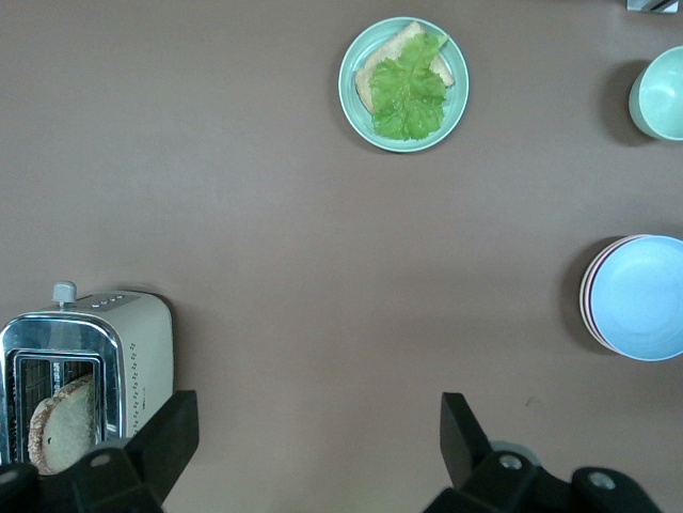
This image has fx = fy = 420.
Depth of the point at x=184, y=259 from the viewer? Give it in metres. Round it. About 0.67 m from the camera.
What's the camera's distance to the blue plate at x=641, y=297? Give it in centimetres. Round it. The depth is 67 cm.
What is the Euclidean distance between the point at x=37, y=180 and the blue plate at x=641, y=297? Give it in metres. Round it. It comes to 0.99 m.
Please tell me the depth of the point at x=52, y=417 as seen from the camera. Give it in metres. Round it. Maybe 0.48 m.
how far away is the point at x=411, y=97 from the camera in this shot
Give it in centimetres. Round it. Approximately 62 cm.
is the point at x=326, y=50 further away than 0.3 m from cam Yep.
